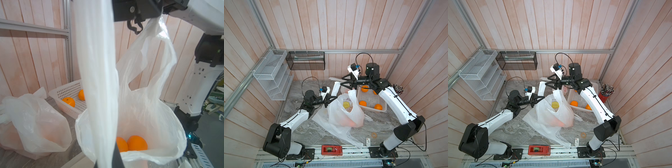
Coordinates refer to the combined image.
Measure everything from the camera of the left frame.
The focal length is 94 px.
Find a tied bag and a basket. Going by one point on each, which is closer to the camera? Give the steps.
Tied bag: pixel (28, 120), depth ≈ 24.7 cm
Basket: pixel (65, 92), depth ≈ 54.3 cm
Compare the depths: 24.7 < 54.3
Closer: tied bag
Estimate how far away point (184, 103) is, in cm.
37.9
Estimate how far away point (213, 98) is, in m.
0.731
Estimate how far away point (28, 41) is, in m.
0.462
